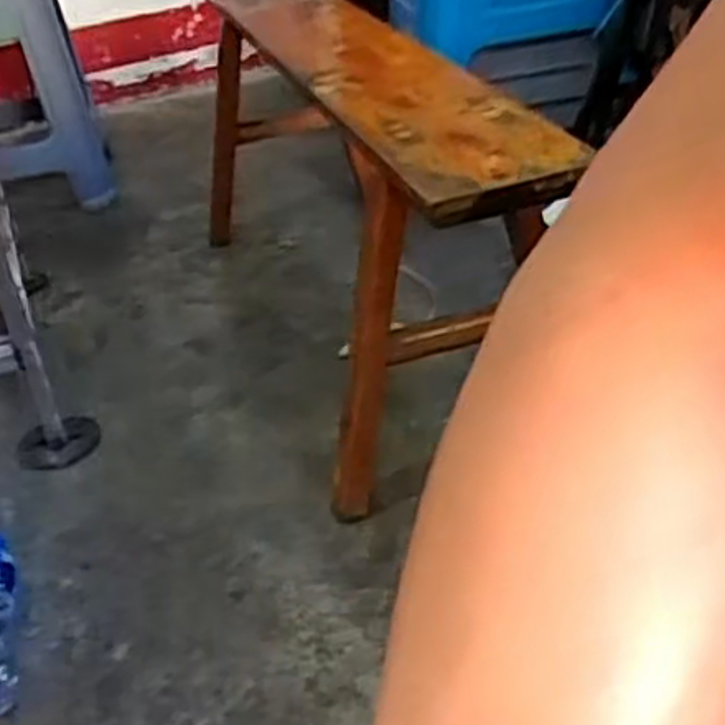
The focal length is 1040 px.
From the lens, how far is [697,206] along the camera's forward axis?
0.240 m

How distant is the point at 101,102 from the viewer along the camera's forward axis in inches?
96.43

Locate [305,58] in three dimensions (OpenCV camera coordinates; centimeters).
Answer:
(-7.0, -37.0, 127.4)

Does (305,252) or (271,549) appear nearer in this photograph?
(271,549)

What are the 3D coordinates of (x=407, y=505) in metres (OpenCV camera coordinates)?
(0.050, 0.159, 1.152)

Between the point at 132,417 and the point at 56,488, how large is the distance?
150 millimetres

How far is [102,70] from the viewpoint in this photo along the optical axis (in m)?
2.424

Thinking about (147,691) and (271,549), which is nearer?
(147,691)

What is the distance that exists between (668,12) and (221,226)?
783 mm

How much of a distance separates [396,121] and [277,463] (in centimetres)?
43.1

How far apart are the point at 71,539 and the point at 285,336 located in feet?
1.511

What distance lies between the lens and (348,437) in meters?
1.054

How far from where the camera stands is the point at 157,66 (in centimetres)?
248.7

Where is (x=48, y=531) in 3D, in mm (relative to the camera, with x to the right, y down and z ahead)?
(-355, 191, 1157)

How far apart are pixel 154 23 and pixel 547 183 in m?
1.886

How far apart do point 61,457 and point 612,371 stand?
1.131 metres

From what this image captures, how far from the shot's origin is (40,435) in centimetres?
130.9

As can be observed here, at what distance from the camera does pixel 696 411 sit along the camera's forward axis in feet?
0.790

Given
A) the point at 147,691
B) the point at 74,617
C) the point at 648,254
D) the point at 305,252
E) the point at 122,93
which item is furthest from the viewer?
the point at 122,93

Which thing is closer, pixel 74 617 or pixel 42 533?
pixel 74 617

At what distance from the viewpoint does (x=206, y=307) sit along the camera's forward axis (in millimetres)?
1593

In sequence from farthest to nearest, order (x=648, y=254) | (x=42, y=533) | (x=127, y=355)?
(x=127, y=355)
(x=42, y=533)
(x=648, y=254)

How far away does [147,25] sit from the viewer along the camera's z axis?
2.470 m
